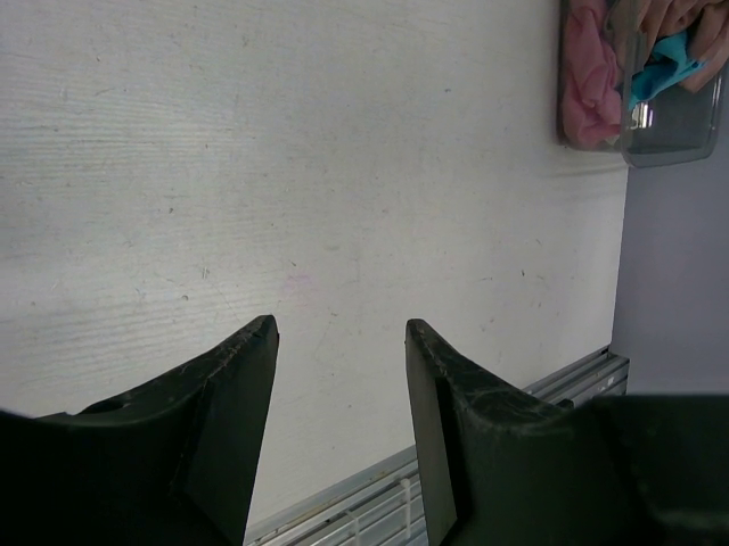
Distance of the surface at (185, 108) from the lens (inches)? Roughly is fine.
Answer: 10 inches
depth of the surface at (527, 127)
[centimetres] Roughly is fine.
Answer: 49 centimetres
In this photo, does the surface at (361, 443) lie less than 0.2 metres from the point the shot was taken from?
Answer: no
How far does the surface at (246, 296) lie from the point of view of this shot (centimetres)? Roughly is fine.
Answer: 31 centimetres
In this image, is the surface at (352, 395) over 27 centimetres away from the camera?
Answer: yes
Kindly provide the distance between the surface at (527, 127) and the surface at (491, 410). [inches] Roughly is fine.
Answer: 19 inches
